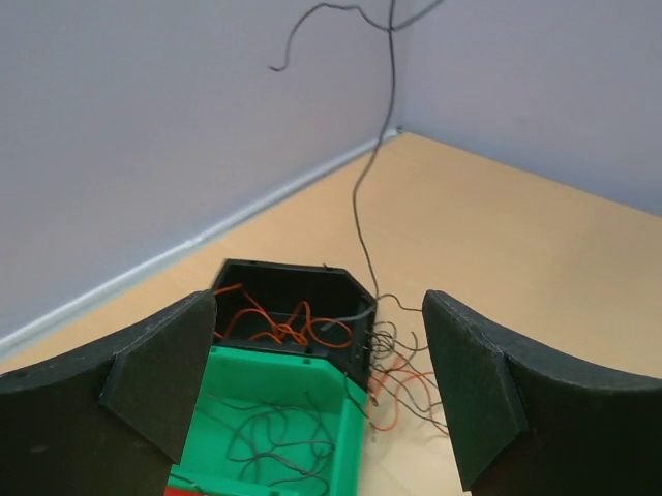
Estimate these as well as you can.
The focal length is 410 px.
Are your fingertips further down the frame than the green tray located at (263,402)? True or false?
False.
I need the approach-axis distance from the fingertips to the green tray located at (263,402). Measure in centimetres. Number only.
5.7
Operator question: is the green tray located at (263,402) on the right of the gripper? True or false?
False.
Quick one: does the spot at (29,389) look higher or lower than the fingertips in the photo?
Lower.
